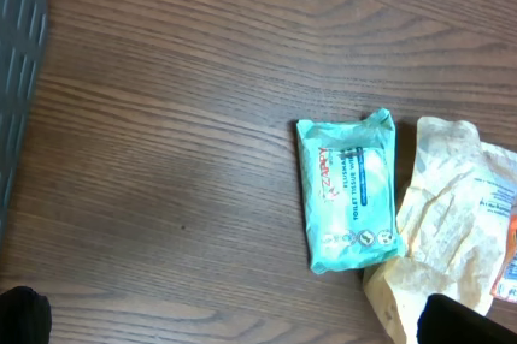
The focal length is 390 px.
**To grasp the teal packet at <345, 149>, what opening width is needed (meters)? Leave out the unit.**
0.07

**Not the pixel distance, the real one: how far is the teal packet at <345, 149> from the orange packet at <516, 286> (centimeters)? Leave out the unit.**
18

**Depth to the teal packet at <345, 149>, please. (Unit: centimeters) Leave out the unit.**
31

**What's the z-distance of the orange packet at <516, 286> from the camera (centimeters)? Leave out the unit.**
31

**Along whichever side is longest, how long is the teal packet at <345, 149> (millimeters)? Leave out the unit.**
119

